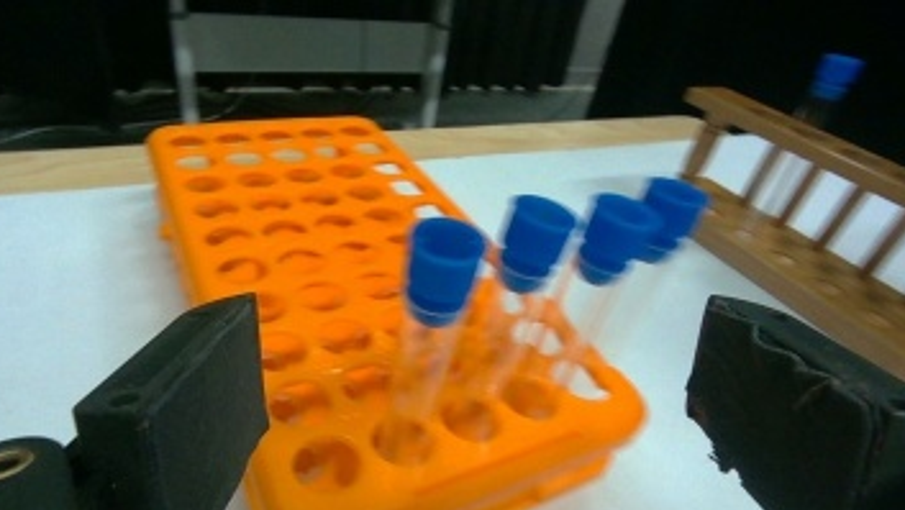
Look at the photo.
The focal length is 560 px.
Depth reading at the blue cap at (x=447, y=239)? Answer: Its depth is about 4.5 in.
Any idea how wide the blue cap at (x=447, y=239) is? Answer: I'd put it at 0.5 in.
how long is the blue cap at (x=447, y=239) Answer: I'd put the blue cap at (x=447, y=239) at 0.9 in.
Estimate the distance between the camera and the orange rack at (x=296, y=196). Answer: Roughly 9.9 in from the viewpoint.
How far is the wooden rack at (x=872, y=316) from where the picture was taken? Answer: 12.3 in from the camera.
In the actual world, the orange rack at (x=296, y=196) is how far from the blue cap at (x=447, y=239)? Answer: Close to 6.1 in.
